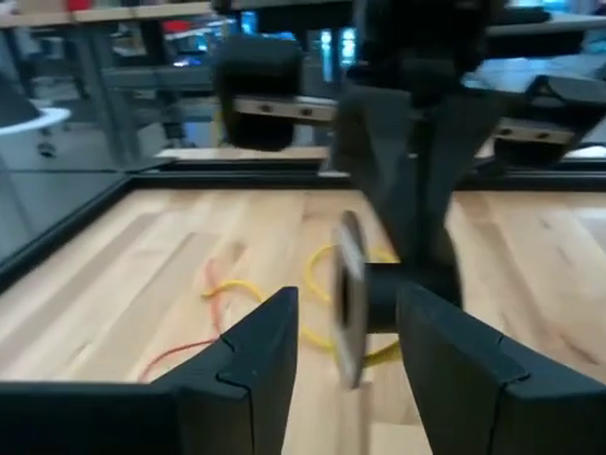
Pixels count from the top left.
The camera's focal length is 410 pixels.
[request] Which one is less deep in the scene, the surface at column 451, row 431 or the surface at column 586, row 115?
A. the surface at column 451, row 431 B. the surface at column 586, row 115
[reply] A. the surface at column 451, row 431
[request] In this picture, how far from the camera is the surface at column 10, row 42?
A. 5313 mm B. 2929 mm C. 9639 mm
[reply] B. 2929 mm
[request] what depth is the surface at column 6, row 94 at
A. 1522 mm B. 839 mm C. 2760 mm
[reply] A. 1522 mm
